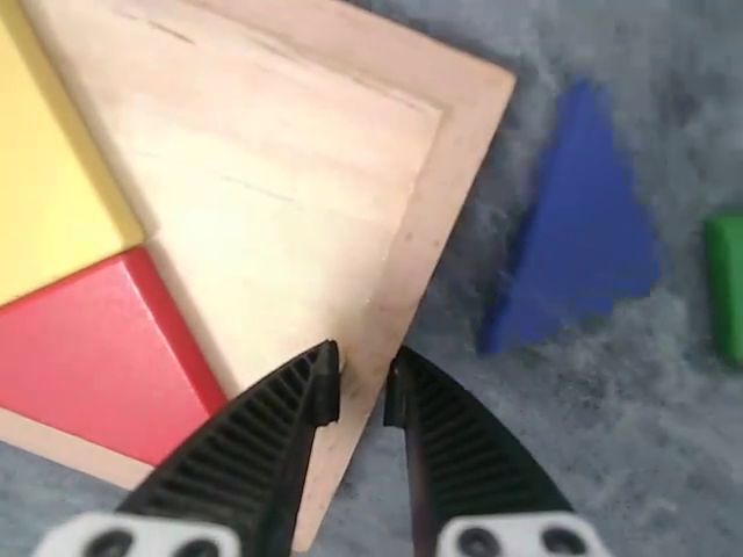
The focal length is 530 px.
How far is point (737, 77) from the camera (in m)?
0.125
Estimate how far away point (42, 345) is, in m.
0.134
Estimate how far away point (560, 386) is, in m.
0.149
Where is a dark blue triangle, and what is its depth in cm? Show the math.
Location: (584, 250)
Edges: (529, 216), (657, 260)
Span in the image = sqrt((657 - 529)^2 + (260 - 216)^2) = 135 px
Physical span ≈ 3.4 cm
Distance from the camera = focal length * physical span / span in the image = 530 * 3.4 / 135 = 13.3 cm
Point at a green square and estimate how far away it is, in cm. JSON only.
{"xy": [723, 229], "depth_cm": 13.2}
